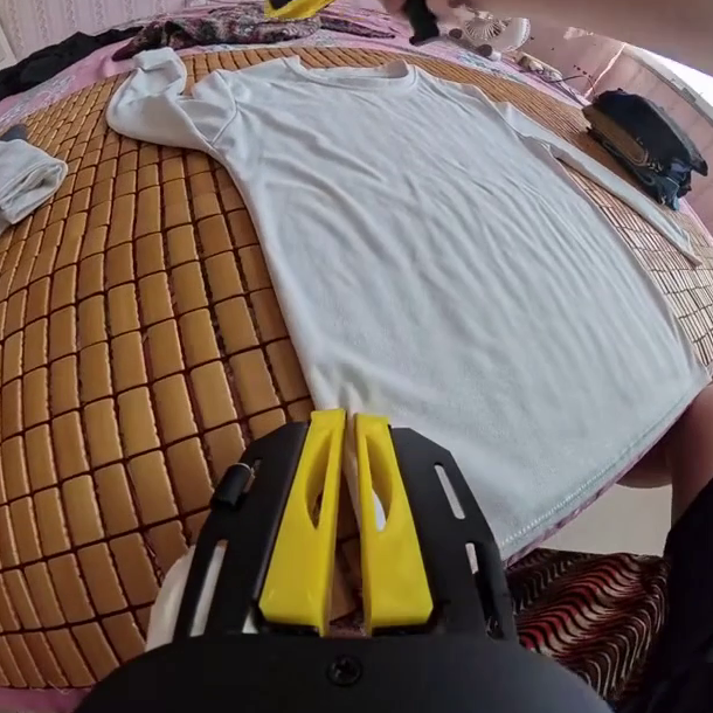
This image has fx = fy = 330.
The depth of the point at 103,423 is 0.155 metres.
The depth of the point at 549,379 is 0.223 metres.
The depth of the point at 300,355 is 0.190 metres.
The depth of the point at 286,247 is 0.229 metres.
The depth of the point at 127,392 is 0.166 metres.
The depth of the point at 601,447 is 0.207 metres.
